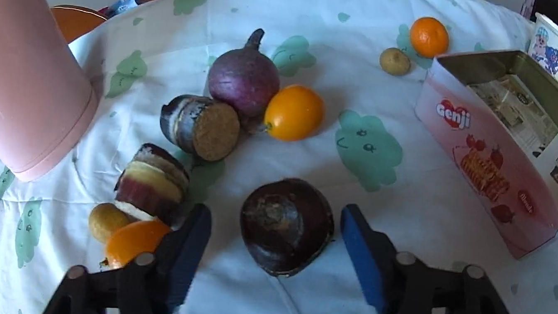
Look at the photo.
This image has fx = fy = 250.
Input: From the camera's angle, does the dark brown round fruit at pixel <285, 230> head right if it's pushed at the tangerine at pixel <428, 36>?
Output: Yes
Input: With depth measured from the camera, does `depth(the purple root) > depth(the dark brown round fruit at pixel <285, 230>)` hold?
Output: Yes
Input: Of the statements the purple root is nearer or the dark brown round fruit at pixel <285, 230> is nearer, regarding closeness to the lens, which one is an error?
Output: The purple root is nearer
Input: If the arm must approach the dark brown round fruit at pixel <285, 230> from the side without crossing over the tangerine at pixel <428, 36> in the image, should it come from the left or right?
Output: Left
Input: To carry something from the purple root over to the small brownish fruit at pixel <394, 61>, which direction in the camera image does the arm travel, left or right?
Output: Right
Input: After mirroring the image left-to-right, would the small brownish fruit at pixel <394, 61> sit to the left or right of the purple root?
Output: Left
